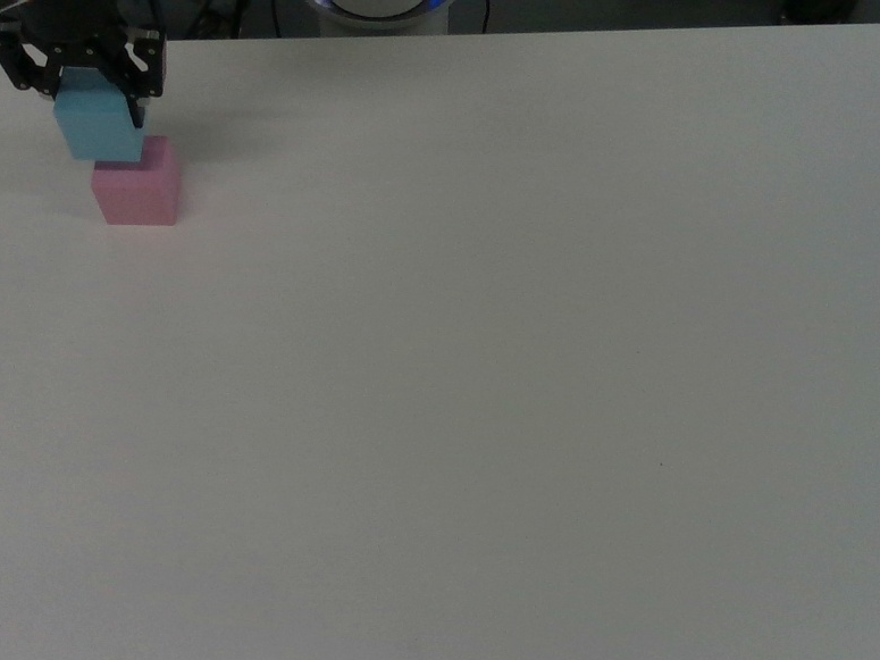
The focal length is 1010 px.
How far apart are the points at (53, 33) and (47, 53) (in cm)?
6.1
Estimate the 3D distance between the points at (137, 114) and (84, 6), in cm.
14.0
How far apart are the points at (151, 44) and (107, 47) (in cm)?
3.6
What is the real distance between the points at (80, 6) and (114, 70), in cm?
8.4
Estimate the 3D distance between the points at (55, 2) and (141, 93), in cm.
13.5
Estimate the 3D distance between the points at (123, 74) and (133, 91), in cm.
1.8
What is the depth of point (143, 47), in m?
0.834
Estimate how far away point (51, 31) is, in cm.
77.6
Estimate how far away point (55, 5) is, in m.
0.754
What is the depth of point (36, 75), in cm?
86.4
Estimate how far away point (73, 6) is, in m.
0.759
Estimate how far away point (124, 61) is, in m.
0.858
